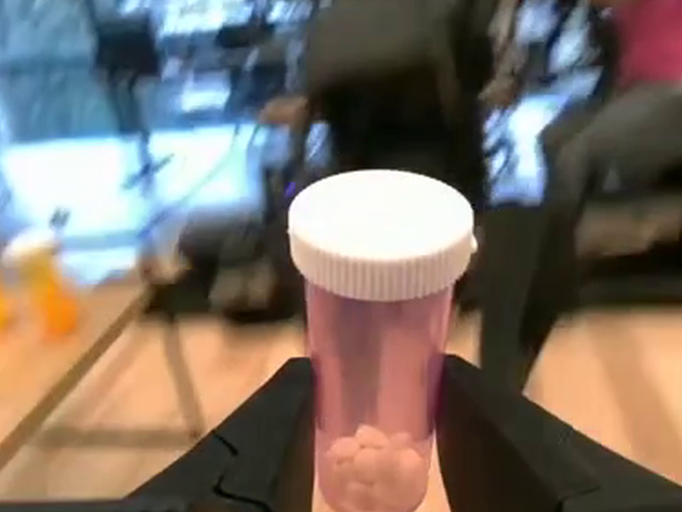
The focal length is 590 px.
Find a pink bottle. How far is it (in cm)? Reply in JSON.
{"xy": [380, 223], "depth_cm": 8.9}
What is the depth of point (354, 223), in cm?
8.9
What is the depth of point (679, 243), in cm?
20.0
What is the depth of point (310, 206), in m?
0.093
